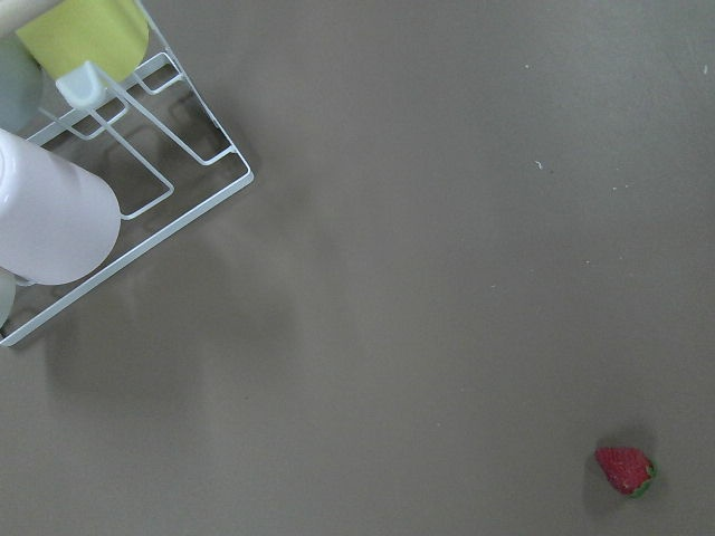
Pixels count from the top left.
Question: Give me the range from the camera to point (418, 479).
Answer: Roughly 36.3cm.

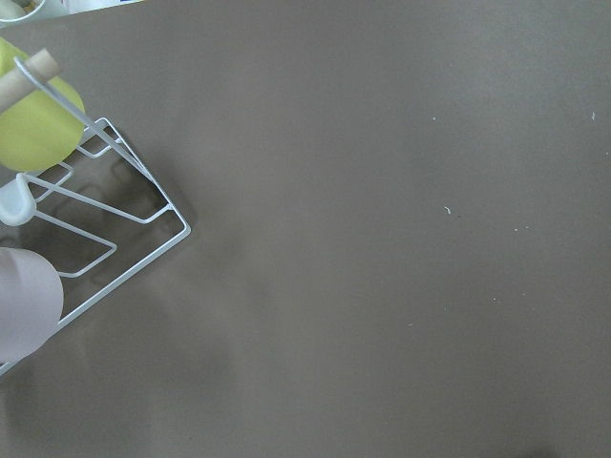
Question: Give me the range from the camera to point (507, 273).
Answer: Roughly 37.7cm.

